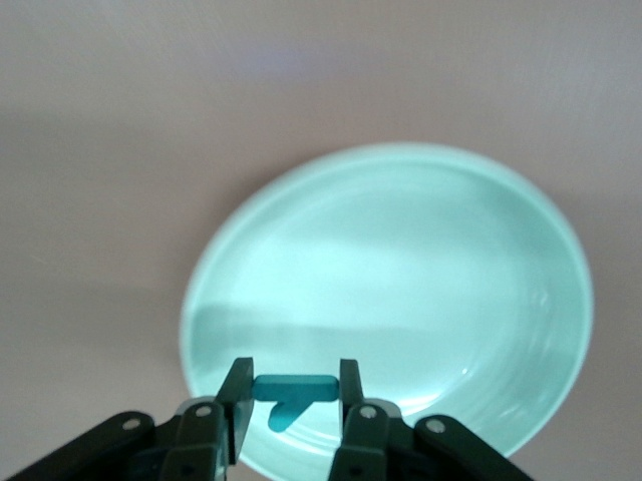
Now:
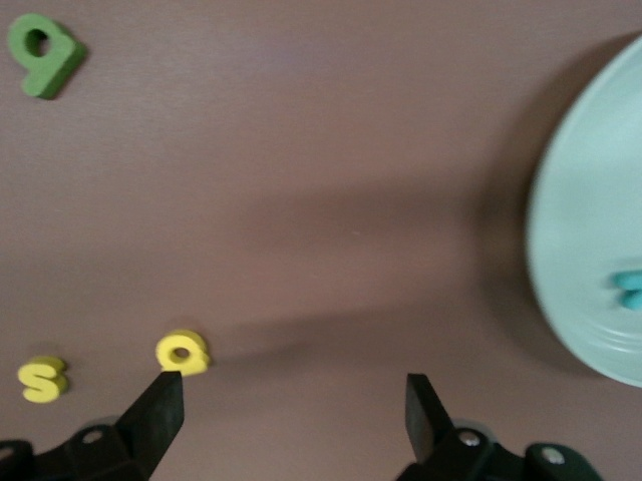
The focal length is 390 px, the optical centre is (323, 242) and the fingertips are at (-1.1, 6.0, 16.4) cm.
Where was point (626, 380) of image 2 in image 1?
[268, 474]
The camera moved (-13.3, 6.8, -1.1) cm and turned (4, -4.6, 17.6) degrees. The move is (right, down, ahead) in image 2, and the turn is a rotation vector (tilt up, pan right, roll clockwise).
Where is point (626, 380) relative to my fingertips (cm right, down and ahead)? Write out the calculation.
In image 1: (268, 474)
Lens distortion: small
With the camera's turn undone = (268, 474) rotated by (-4, 4.6, -17.6) degrees = (377, 513)
Parallax in x = 377 − 626 = -249 px
Pixels from centre = 377 − 323 = 54 px
Depth = (focal length × move right − pixels from centre × move ahead) ÷ parallax = (390 × (-13.3) − 54 × (-1.1)) ÷ (-249) = (-5187 − (-59.4)) ÷ (-249) = -5127.6 ÷ (-249) = 20.6 cm
Right of the camera ≈ 16.2 cm
Down from the camera ≈ 7.4 cm
From the fingertips = (right, down, depth) − fingertips = (16.2, 7.4, 20.6) − (-1.1, 6.0, 16.4) = (17.3, 1.4, 4.2) cm
If I closed now, would that point be between the fingertips? no
